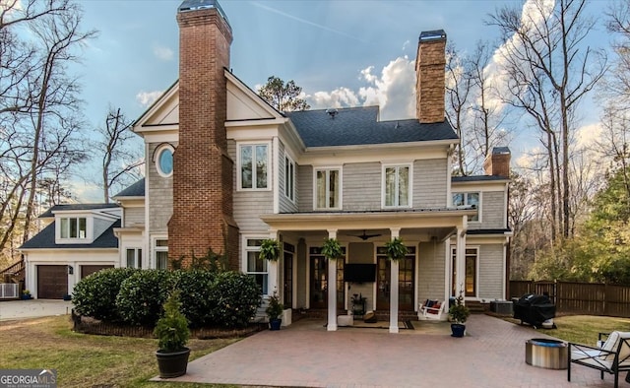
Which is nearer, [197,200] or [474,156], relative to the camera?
[197,200]

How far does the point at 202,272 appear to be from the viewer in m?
9.62

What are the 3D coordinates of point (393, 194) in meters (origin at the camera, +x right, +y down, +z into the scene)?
(2.71, 0.02, 12.38)

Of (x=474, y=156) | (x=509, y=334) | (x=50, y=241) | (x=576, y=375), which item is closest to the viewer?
(x=576, y=375)

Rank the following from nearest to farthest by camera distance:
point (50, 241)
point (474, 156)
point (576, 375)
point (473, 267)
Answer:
point (576, 375) → point (473, 267) → point (50, 241) → point (474, 156)

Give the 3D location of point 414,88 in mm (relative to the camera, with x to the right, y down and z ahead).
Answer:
(4758, -5039, 17000)

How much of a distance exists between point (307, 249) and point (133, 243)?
7.15m

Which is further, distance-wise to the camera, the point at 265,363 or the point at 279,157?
the point at 279,157

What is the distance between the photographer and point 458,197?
15359 mm

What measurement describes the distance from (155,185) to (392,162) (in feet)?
25.9

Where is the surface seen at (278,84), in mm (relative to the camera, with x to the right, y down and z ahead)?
(-2585, -7686, 25000)

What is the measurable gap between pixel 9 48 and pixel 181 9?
11.3 metres

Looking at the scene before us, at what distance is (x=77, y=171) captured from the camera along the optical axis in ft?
72.3

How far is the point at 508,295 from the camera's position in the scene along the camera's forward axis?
14.3m

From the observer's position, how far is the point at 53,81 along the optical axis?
1930 cm

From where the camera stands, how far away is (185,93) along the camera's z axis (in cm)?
1089

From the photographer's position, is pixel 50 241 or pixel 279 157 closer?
pixel 279 157

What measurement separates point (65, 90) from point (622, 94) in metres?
27.2

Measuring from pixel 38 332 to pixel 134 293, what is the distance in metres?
3.08

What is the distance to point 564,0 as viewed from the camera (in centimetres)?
2008

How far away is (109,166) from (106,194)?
208 cm

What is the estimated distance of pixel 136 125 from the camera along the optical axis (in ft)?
37.3

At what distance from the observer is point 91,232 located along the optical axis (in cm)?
1845
